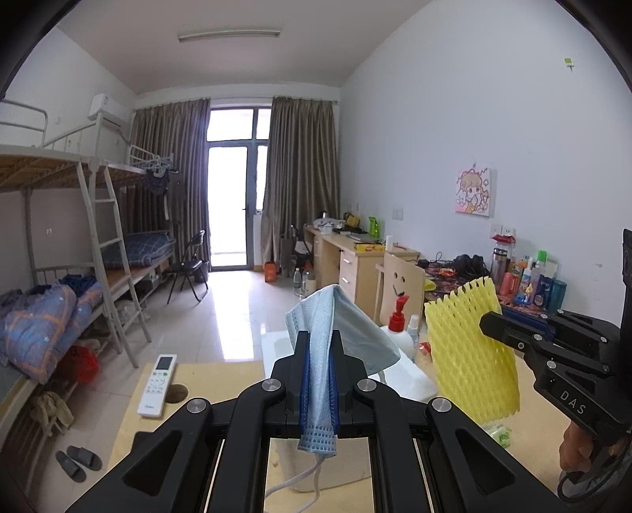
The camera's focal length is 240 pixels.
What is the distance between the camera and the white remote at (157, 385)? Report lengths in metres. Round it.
0.4 m
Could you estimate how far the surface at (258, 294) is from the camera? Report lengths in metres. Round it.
2.8 m
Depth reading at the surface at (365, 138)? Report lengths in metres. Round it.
2.6 m
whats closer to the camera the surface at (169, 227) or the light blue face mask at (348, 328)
the light blue face mask at (348, 328)
